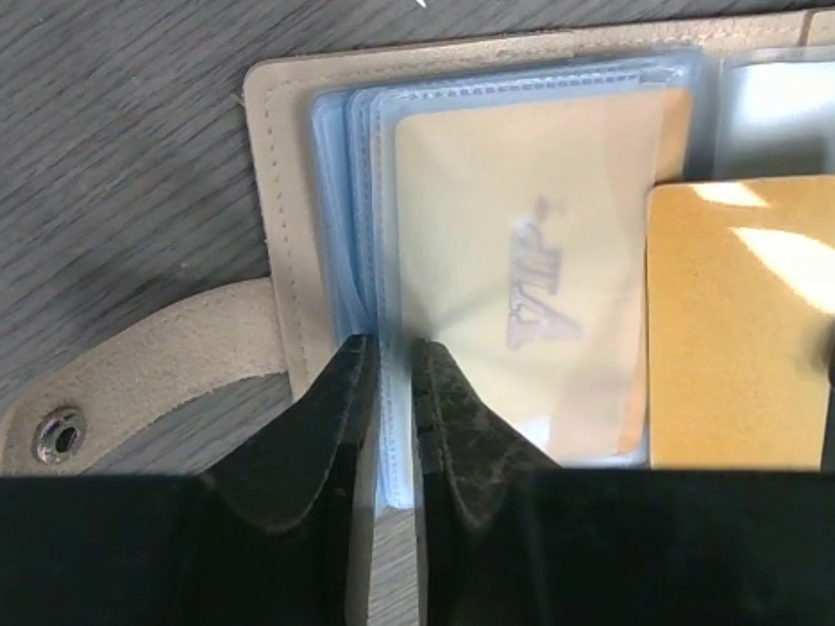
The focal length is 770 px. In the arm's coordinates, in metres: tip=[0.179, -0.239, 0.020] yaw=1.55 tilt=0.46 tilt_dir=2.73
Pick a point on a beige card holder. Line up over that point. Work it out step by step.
Beige card holder: at (269, 319)
Where the gripper would land: (378, 326)
Offset right in the image ≈ -0.022 m
Offset up in the image ≈ 0.006 m
Image right, in the arm's axes = (cos(yaw), sin(yaw)) = (cos(1.55), sin(1.55)) = (0.021, 1.000)
Image up, in the arm's axes = (-sin(yaw), cos(yaw)) = (-1.000, 0.021)
Move = offset right · image right + offset up · image up = -0.022 · (0.021, 1.000) + 0.006 · (-1.000, 0.021) = (-0.006, -0.022) m
Goal = tip + move = (0.179, -0.239) + (-0.006, -0.022) = (0.173, -0.261) m
Length of the move = √((-0.006)² + (-0.022)²) = 0.023 m
Lined up before the move (within 0.02 m)? 0.023 ≥ 0.02, so no
